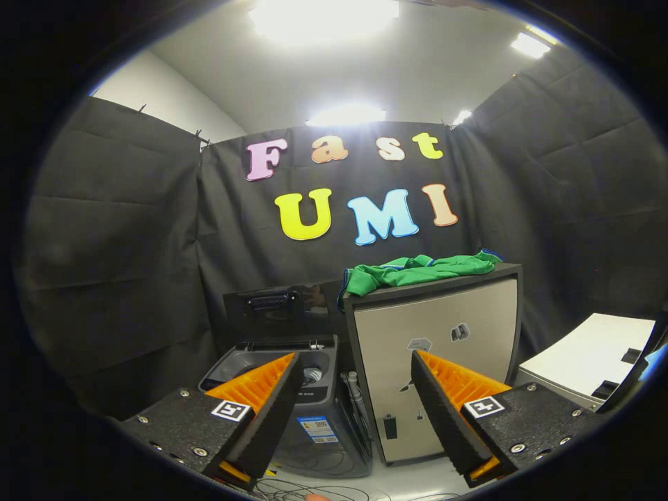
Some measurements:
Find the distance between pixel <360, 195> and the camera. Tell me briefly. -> 1.30 metres or so.
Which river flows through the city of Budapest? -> The Danube flows through Budapest.
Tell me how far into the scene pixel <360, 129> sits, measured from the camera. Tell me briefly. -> It's roughly 1.38 metres from the lens.
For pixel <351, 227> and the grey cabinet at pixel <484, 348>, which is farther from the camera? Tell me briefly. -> pixel <351, 227>
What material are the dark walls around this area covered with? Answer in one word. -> Fabric
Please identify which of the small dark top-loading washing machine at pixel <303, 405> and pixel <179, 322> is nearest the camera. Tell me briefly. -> The small dark top-loading washing machine at pixel <303, 405> is closer.
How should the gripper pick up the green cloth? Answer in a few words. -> Pinch a raised fold and lift.
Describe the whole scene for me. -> A two-fingered gripper with orange inserts faces a space enclosed by black curtains, with colourful letters on the back one spelling "Fast UMI". A green cloth lies on top of a cabinet with a pale door, and a dark top-loading washing machine stands to its left. Bright lights shine from the ceiling above.
